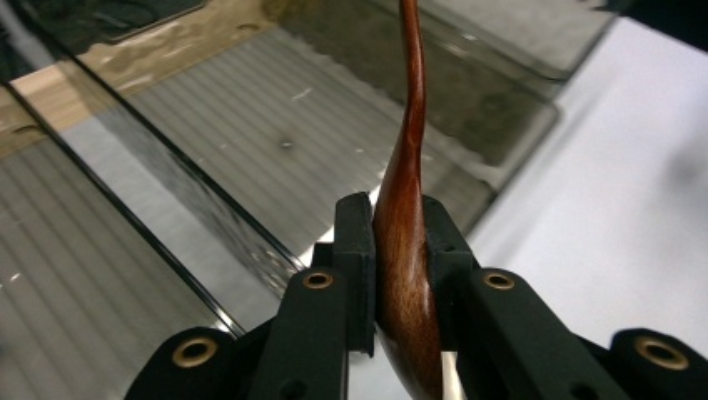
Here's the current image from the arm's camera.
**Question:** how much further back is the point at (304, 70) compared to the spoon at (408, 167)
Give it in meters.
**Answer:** 0.200m

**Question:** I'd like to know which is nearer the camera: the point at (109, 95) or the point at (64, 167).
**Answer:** the point at (109, 95)

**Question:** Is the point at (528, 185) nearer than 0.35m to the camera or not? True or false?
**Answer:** true

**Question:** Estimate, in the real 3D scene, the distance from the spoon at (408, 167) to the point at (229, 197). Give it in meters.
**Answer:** 0.077m

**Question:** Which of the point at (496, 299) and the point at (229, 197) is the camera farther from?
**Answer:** the point at (229, 197)

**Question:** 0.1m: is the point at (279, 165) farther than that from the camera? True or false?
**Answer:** true

